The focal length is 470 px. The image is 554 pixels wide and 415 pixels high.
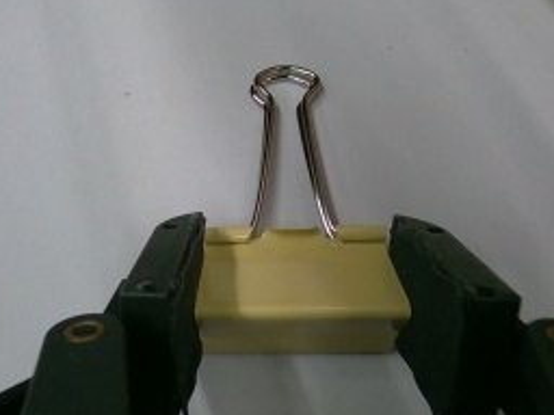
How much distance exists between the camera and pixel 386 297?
79mm

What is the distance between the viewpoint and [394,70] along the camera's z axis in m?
0.14

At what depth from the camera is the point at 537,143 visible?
12.8cm

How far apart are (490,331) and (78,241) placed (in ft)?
0.30

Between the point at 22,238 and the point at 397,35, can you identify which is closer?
the point at 22,238

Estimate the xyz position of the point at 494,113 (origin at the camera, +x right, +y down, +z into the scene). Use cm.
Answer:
(5.9, -2.6, 13.2)

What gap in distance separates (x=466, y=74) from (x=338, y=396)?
95mm

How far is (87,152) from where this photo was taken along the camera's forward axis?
0.12 m

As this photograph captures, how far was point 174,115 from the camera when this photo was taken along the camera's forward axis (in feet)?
0.42

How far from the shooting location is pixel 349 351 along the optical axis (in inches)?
4.06

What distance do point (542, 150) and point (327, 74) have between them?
6.0 centimetres

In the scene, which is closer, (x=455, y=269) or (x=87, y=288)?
(x=455, y=269)

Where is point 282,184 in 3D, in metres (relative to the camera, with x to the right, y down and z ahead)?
(0.001, -0.006, 0.121)

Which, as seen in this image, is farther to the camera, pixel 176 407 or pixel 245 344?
pixel 245 344

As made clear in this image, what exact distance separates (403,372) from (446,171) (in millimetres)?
52

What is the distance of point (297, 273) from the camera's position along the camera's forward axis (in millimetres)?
82

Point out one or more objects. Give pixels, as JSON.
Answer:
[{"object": "wire handles", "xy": [312, 154]}]

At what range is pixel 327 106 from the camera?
13.1cm
